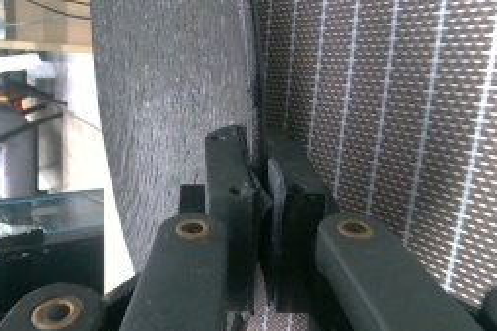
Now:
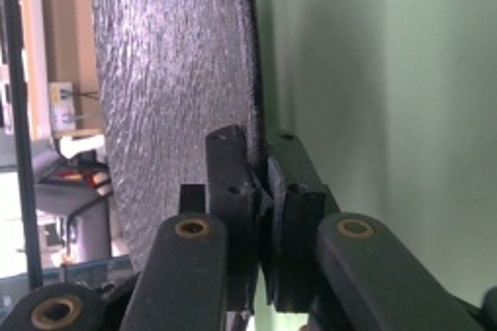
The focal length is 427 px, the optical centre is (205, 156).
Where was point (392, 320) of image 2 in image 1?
on the gripper
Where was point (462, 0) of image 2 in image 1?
out of view
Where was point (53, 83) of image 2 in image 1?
out of view
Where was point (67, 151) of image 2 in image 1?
out of view
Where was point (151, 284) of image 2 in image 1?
on the gripper
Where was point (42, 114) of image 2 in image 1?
out of view
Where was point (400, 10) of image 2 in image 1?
out of view
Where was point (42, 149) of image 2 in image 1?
out of view
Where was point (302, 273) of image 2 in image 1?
on the gripper
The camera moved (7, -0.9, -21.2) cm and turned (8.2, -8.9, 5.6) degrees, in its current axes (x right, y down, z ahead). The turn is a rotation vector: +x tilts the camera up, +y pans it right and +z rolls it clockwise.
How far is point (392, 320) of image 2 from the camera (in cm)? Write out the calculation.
Match in image 1: it moves with the camera, so can't triangulate
Estimated depth: about 5.4 cm
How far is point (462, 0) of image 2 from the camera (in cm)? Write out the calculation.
Match in image 1: out of view, so can't triangulate
Estimated depth: about 12.8 cm
